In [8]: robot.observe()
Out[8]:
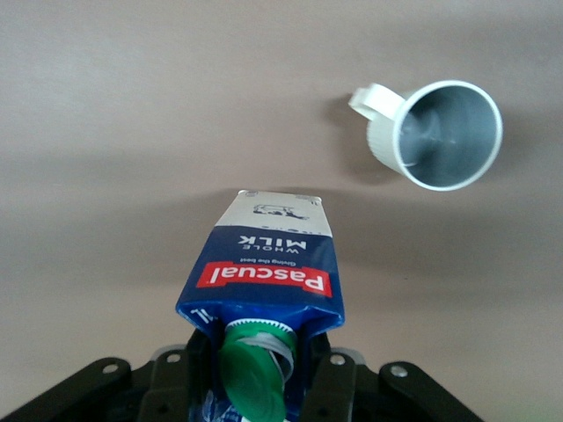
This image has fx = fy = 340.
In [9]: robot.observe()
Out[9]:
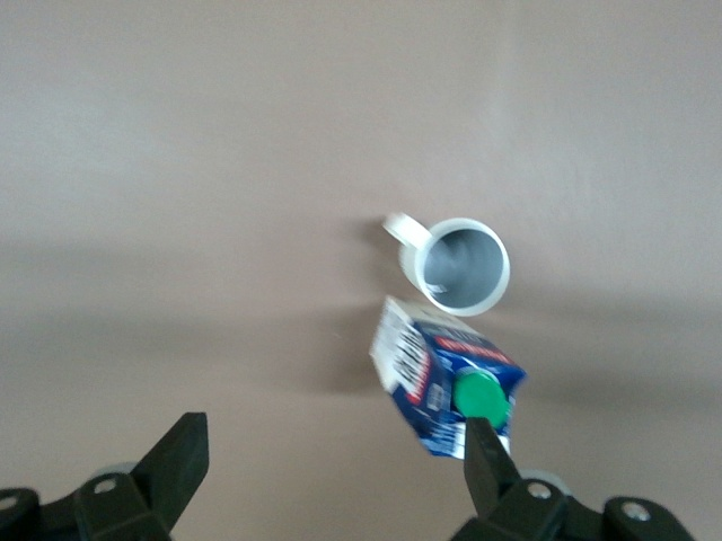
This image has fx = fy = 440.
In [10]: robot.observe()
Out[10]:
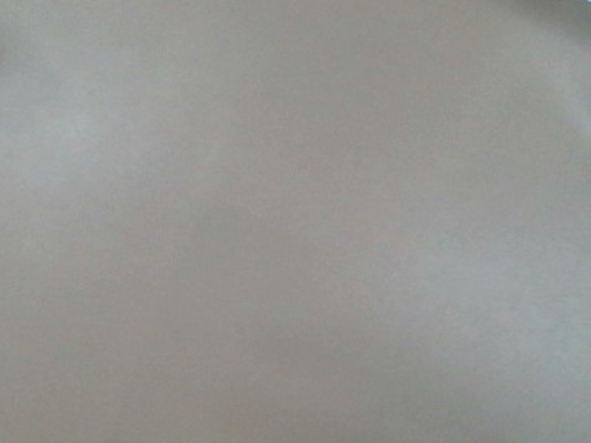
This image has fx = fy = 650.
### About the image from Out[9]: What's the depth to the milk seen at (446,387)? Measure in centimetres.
Around 26.5 centimetres

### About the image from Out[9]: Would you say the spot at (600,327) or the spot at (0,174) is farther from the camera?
The spot at (600,327)

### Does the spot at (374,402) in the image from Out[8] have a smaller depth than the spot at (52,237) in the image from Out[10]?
Yep

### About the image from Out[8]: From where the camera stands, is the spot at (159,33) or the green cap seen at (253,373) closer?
The green cap seen at (253,373)

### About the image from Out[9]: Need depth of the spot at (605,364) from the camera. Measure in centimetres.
Around 51.5 centimetres

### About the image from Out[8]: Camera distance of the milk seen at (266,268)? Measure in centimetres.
Around 15.9 centimetres

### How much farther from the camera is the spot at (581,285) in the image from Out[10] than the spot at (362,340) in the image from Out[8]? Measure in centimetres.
24.8 centimetres

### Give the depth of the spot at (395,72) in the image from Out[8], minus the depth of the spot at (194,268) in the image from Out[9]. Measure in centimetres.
-12.2 centimetres

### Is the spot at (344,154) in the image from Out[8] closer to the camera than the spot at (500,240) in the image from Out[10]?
Yep

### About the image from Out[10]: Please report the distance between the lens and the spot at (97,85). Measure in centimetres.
Around 60.5 centimetres

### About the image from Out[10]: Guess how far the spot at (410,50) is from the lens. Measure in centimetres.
Around 64.3 centimetres

